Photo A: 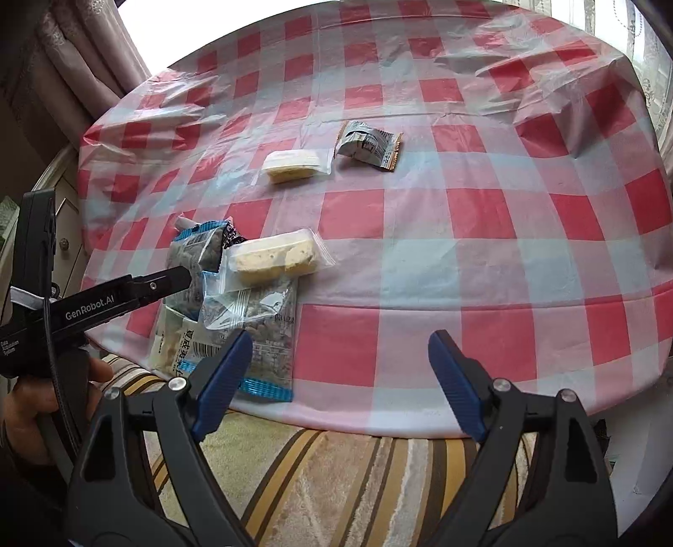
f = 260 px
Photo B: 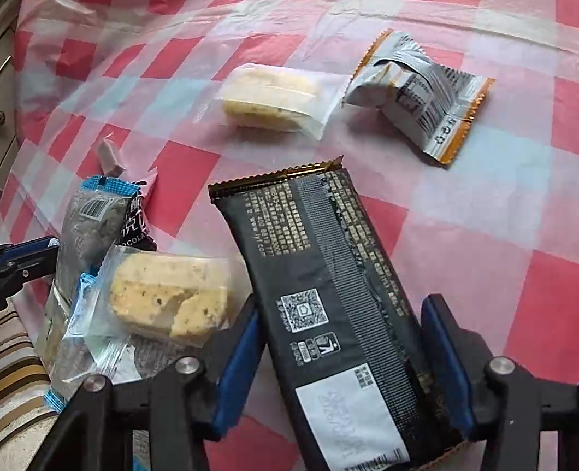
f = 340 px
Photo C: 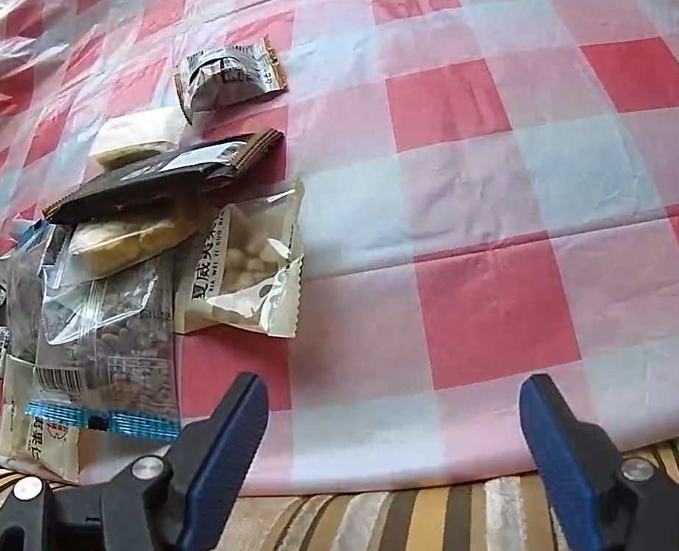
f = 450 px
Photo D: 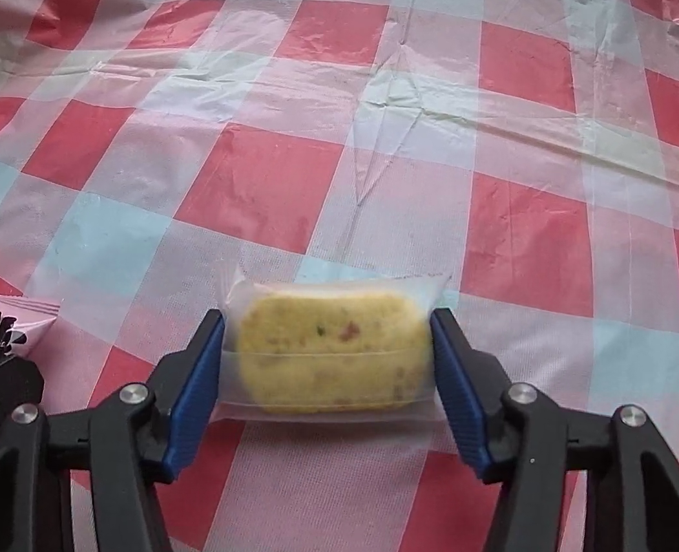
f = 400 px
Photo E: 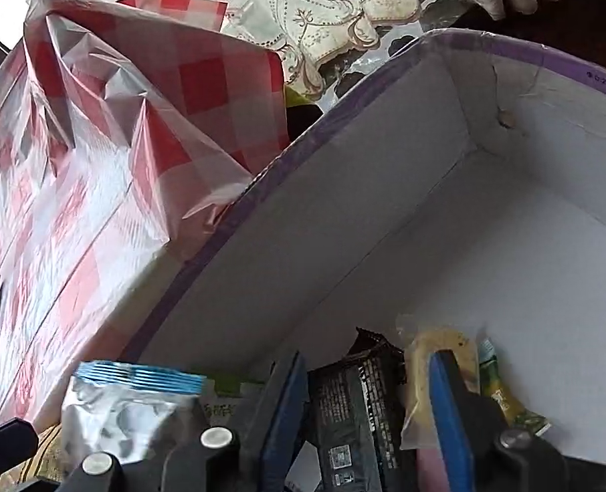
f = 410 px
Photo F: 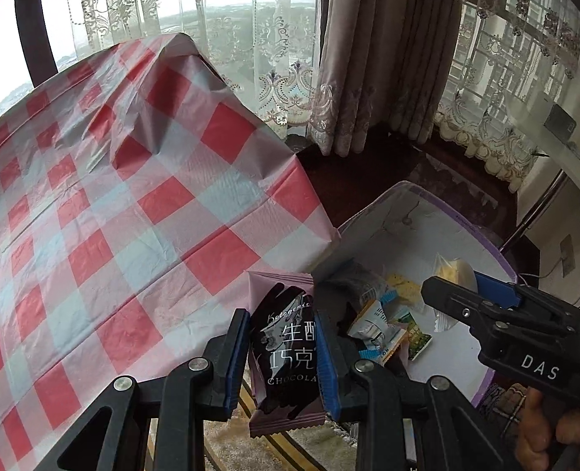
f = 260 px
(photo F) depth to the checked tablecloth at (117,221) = 0.25 m
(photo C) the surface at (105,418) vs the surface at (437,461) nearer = the surface at (437,461)
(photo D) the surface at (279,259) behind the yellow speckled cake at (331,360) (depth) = 0.03 m
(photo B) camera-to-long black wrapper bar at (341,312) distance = 0.11 m
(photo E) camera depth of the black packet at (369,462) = 0.21 m
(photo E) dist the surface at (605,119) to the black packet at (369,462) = 0.23 m
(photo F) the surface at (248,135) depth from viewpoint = 0.27 m
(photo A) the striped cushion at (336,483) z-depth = 0.09 m
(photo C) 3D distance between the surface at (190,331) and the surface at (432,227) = 0.12 m
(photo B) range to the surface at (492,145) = 0.13 m
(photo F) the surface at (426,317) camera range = 0.35 m
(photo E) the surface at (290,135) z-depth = 0.51 m
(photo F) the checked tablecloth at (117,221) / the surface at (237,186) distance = 0.15 m
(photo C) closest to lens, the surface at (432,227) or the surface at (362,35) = the surface at (432,227)
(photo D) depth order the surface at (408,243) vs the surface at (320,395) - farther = the surface at (408,243)
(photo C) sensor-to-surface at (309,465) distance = 0.16 m
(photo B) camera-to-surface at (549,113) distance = 0.13 m
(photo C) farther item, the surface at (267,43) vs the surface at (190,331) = the surface at (267,43)
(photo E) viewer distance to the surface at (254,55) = 0.43 m
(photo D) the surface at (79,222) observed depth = 0.15 m
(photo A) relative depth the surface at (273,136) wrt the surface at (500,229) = 0.14 m
